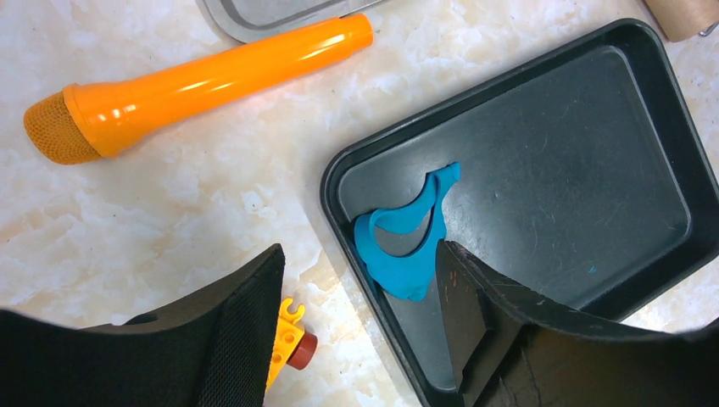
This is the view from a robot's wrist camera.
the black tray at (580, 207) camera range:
34.0 centimeters
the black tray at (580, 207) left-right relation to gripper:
right
